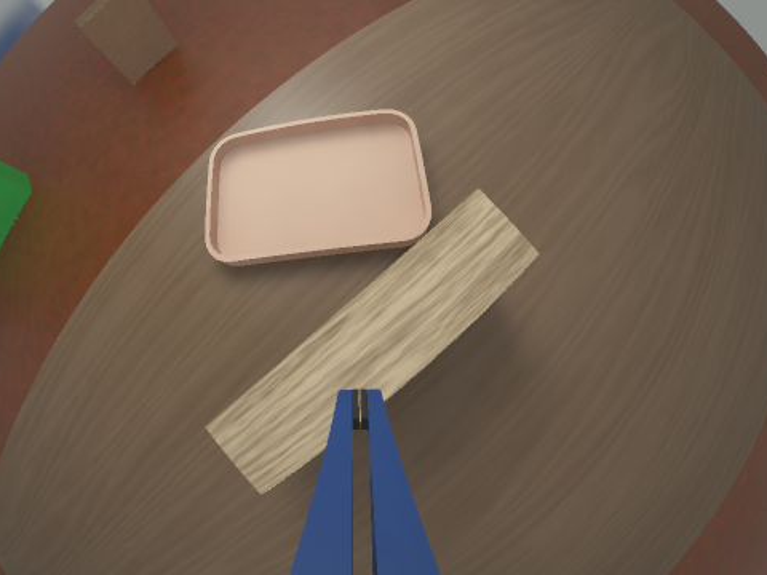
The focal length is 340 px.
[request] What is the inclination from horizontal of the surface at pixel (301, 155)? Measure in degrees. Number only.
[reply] 0
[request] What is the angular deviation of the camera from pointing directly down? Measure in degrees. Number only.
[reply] 8
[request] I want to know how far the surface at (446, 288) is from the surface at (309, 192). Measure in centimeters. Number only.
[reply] 17
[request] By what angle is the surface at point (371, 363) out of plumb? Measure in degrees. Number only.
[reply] 90
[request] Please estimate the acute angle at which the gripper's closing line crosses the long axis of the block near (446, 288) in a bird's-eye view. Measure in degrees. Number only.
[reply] 40
